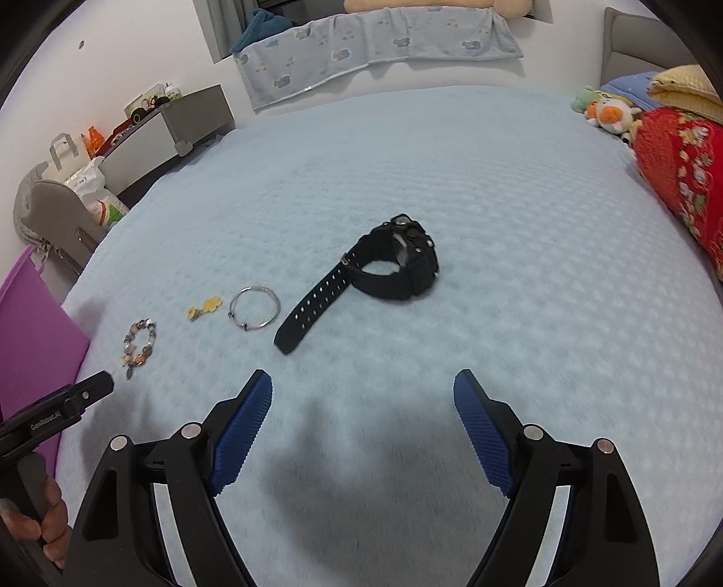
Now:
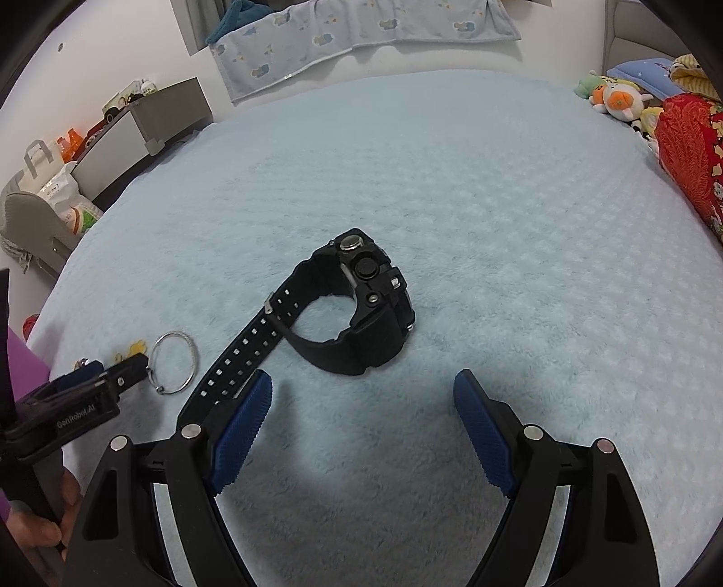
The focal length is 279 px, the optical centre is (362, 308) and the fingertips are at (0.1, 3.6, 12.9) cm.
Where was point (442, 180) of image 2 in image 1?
[452, 187]
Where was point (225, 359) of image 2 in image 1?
[307, 300]
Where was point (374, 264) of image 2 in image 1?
[417, 232]
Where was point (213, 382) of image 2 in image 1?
[298, 316]
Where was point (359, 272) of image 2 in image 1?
[409, 236]
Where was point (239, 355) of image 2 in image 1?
[316, 298]
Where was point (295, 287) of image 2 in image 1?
[358, 252]
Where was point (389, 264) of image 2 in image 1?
[424, 233]
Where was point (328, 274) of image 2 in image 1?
[380, 245]
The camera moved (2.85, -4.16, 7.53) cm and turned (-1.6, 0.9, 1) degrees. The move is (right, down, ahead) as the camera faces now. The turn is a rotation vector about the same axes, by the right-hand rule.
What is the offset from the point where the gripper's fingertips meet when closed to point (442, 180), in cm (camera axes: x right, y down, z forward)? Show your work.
Same point in image 1: (452, 187)
Lens distortion: too large to triangulate
Estimated depth ≈ 21.1 cm
Right of the camera ≈ 6.7 cm
Down from the camera ≈ -10.8 cm
From the fingertips = (right, down, depth) − fingertips = (6.7, -10.8, 21.1) − (0.1, 3.6, 12.9) = (6.6, -14.4, 8.2) cm
Between the fingers? no
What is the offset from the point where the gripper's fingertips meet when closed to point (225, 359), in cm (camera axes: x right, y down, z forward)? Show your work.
Same point in image 1: (307, 300)
Lens distortion: too large to triangulate
Estimated depth ≈ 12.5 cm
Right of the camera ≈ -6.8 cm
Down from the camera ≈ 2.5 cm
From the fingertips = (right, down, depth) − fingertips = (-6.8, 2.5, 12.5) − (0.1, 3.6, 12.9) = (-6.9, -1.1, -0.4) cm
Between the fingers? no
